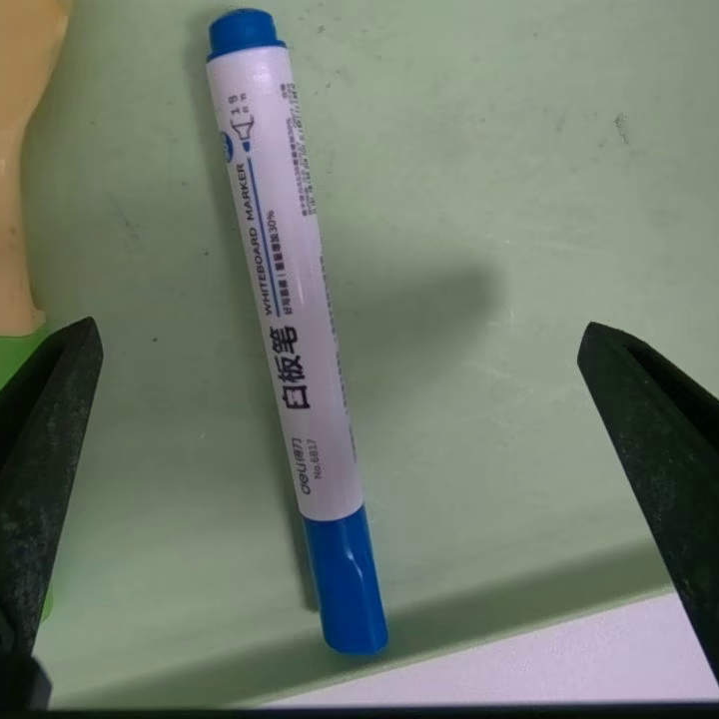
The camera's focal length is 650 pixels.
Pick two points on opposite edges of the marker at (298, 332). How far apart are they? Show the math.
Physical size ≈ 1.5 cm
Opposite edges: (263, 340), (334, 325)
Size in pixels = √((334 - 263)² + (340 - 325)²) = 73 px
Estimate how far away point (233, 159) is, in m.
0.13
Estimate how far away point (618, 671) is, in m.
0.18
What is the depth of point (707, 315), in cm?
15.6
